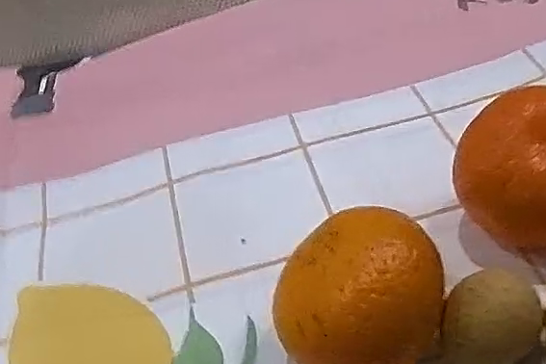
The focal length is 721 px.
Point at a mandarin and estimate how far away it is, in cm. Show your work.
Pixel: (359, 295)
Opposite edges: (273, 297), (445, 297)
Span in the image = 445 − 273 = 172 px
True span ≈ 4.2 cm
Distance from the camera = focal length × true span ÷ span in the image = 721 × 4.2 ÷ 172 = 17.6 cm
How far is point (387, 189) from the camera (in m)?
0.24
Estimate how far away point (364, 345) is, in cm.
16.5
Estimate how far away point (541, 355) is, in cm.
18.3
